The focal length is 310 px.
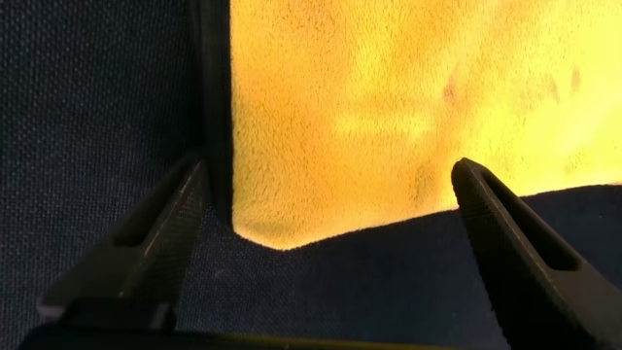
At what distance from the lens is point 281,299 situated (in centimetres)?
15.1

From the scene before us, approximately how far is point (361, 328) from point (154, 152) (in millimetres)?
141

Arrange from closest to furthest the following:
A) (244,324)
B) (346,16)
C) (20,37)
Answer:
(20,37) → (346,16) → (244,324)

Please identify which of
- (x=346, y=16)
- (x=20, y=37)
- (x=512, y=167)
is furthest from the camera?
(x=512, y=167)

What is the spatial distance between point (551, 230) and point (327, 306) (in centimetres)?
10.9

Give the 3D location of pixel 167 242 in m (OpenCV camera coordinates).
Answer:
(-0.036, 0.018, 0.082)

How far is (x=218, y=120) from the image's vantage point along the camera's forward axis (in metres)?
0.12

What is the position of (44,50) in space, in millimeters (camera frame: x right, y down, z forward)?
(-81, -38, 96)

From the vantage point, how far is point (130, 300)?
6.0 centimetres

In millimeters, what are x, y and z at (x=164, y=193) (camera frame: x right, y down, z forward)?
(-41, 6, 91)

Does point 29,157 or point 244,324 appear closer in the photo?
point 29,157

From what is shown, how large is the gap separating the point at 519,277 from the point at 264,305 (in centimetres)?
10.7

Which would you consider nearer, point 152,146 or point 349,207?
point 152,146

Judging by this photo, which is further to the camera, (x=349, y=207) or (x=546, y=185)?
(x=546, y=185)

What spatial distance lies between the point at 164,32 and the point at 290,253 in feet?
0.33

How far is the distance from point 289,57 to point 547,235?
98 mm

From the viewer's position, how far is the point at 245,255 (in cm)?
13.7

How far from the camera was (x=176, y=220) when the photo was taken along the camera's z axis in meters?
0.09

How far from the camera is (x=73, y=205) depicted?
0.11 meters

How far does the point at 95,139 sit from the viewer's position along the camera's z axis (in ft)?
0.35

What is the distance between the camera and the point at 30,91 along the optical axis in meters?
0.10

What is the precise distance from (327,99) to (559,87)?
138mm

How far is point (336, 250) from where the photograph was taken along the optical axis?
0.15 m
